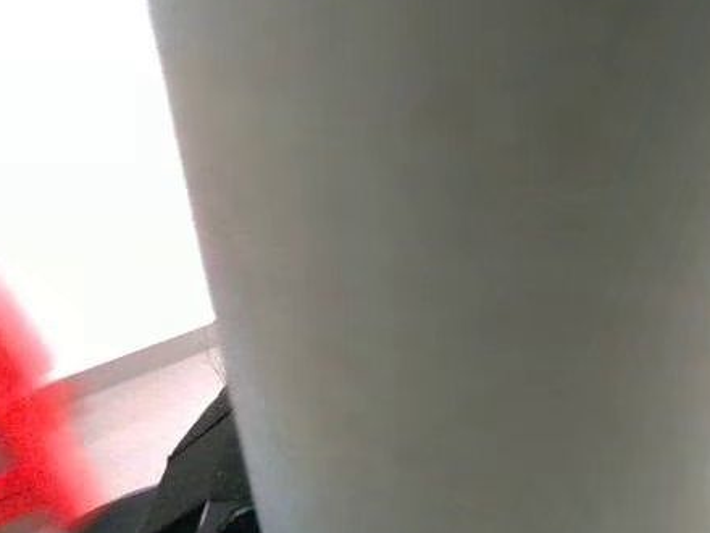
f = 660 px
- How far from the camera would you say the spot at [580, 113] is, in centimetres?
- 4.0 cm.
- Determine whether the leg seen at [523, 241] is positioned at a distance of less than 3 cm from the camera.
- no
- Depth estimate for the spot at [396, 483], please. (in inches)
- Roughly 2.2 in from the viewpoint.
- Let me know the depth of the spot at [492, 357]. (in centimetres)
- Estimated at 4.8 cm.
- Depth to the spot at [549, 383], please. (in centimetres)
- Estimated at 4.8 cm.
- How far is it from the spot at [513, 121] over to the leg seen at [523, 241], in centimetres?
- Looks like 0.8 cm.
